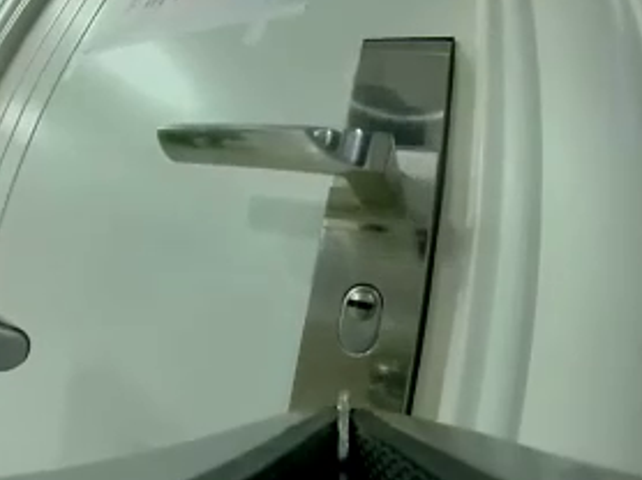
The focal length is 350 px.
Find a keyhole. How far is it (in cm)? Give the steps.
Location: (359, 317)
Opposite edges: (361, 285), (361, 356)
Size in pixels = 356 - 285 = 71 px
Physical size ≈ 4.0 cm
Depth = focal length · physical size / size in pixels = 350 · 4.0 / 71 = 19.7 cm
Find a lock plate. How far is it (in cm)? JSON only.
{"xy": [384, 199], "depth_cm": 19.7}
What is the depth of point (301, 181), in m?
0.236
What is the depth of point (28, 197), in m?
0.321
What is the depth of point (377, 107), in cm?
23.1
